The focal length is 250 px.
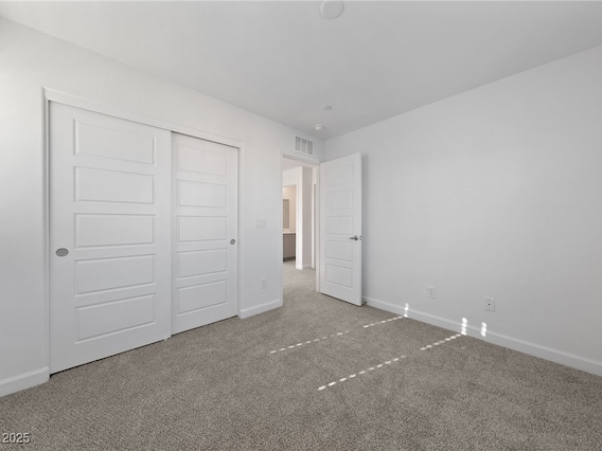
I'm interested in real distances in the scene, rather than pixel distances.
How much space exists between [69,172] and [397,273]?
351cm

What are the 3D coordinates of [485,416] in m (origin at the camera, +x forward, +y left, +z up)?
(1.48, -1.13, -1.17)

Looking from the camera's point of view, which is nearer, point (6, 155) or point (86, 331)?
point (6, 155)

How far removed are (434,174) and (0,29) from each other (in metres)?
3.84

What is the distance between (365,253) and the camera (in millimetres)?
3658

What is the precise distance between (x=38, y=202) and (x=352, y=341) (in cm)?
282

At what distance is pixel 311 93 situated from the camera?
268cm

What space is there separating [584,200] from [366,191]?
2.18m

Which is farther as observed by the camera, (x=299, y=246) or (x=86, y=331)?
(x=299, y=246)

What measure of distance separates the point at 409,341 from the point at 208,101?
3313 mm

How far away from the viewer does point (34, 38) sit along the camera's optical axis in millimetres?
1883

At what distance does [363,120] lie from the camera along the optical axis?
3358 mm

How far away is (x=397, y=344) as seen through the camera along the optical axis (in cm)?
238

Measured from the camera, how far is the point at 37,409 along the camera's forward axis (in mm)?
1618

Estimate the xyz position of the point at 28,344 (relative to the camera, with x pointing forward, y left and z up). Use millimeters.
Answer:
(1848, 1943, -852)

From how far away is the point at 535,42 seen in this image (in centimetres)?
186

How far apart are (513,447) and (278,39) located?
2965 millimetres

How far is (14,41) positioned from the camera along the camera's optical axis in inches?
71.3

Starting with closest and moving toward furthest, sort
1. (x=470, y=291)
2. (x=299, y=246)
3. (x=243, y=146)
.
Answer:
(x=470, y=291), (x=243, y=146), (x=299, y=246)

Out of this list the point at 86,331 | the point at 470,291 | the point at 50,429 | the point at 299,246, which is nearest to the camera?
the point at 50,429

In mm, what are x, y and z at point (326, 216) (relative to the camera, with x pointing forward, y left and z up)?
(4026, -435, 145)

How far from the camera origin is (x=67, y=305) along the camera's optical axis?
2048mm

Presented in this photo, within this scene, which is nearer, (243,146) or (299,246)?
(243,146)
